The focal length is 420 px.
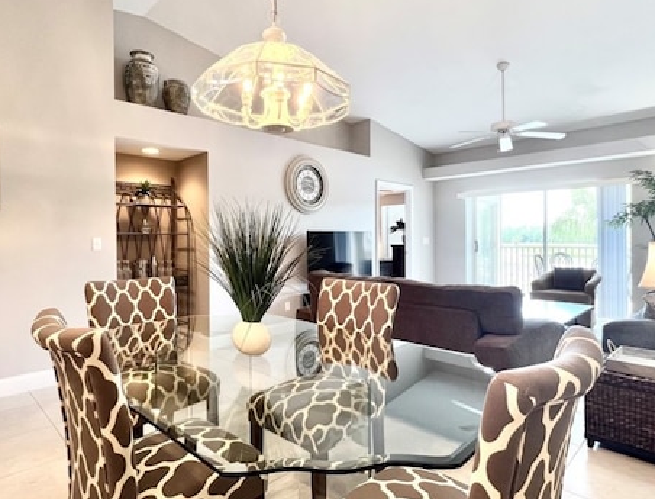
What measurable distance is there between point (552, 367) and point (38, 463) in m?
2.75

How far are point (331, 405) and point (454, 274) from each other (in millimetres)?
6381

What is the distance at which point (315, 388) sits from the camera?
183 cm

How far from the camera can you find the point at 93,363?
3.33 feet

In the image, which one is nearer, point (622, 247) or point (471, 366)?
point (471, 366)

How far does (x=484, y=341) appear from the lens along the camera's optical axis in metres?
2.84

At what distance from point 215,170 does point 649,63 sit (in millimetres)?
4703

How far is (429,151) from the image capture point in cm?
757

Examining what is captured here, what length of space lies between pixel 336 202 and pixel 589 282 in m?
3.62

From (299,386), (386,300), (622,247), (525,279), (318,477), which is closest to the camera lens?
(318,477)

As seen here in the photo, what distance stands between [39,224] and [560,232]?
6.87 meters

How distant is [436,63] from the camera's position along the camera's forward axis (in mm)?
4697

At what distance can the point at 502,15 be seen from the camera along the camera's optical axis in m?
3.79

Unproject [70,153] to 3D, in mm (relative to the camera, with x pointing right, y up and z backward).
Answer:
(-2201, 820, -3791)

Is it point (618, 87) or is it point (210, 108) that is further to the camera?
point (618, 87)

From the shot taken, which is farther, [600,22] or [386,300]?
[600,22]

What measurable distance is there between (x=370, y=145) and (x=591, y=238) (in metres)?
3.73

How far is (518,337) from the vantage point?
9.18 ft

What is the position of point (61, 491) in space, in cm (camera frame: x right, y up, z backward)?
(-129, -119, -209)

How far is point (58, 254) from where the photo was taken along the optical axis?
3.73m

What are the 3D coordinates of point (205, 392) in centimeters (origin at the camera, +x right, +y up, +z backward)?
(-53, -63, -183)

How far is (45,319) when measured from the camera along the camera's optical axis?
1253 mm

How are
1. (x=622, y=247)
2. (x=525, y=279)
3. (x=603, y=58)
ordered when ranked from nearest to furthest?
1. (x=603, y=58)
2. (x=622, y=247)
3. (x=525, y=279)
